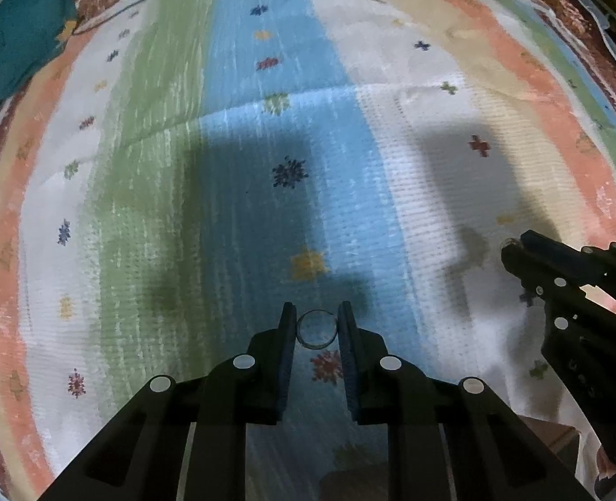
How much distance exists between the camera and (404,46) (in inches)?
7.51

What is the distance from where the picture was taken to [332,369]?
5.48 inches

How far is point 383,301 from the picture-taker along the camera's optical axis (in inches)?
5.79

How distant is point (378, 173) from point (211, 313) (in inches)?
5.10

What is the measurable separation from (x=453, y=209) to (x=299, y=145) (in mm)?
108

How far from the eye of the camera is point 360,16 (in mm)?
206

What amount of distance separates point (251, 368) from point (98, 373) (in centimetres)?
14.4

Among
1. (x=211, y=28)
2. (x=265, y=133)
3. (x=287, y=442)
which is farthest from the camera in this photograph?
(x=211, y=28)

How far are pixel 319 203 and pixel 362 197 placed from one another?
2.6 cm

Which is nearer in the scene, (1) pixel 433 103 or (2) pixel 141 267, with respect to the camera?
(2) pixel 141 267

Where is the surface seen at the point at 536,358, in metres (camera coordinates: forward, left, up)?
(0.131, -0.159, -0.077)

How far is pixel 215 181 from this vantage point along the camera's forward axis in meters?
0.165

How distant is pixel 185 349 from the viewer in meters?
0.138

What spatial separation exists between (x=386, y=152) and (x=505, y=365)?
16.3 cm

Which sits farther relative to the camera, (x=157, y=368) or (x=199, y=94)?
(x=199, y=94)

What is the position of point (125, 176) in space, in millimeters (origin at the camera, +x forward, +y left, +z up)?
(165, 136, 53)

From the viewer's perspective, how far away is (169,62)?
7.71 inches

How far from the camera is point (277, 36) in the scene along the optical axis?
0.652 feet

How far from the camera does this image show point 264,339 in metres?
0.094

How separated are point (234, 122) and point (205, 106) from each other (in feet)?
0.108

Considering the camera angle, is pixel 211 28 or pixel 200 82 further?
pixel 211 28

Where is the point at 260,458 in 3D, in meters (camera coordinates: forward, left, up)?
(0.122, 0.028, -0.119)

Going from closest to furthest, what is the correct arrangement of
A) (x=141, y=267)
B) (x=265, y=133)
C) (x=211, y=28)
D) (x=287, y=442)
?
(x=287, y=442), (x=141, y=267), (x=265, y=133), (x=211, y=28)
